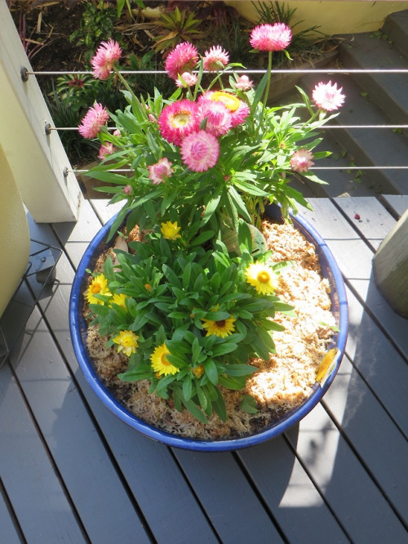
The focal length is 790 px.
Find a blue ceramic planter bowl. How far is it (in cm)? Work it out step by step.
Pixel: (192, 443)
Edges: (77, 354), (343, 345)
Size in pixels = sqrt((343 - 77)^2 + (354 - 345)^2) = 266 px
Real size: about 41.8 cm
Distance from the camera = focal length * real size / size in pixels = 790 * 41.8 / 266 = 124.1 cm
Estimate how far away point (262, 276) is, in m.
1.098
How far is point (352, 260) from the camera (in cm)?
147.8
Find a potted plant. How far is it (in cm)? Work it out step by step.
Pixel: (201, 248)
Edges: (188, 448), (214, 49)
Size in pixels = sqrt((214 - 188)^2 + (448 - 49)^2) = 400 px
Real size: about 58.2 cm
Distance from the camera = focal length * real size / size in pixels = 790 * 58.2 / 400 = 114.9 cm
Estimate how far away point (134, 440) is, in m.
1.317
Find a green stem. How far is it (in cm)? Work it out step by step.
Pixel: (267, 83)
Edges: (263, 118), (271, 51)
Size in pixels = sqrt((271 - 263)^2 + (118 - 51)^2) = 67 px
Real size: about 9.8 cm
Distance from the camera = focal length * real size / size in pixels = 790 * 9.8 / 67 = 115.6 cm
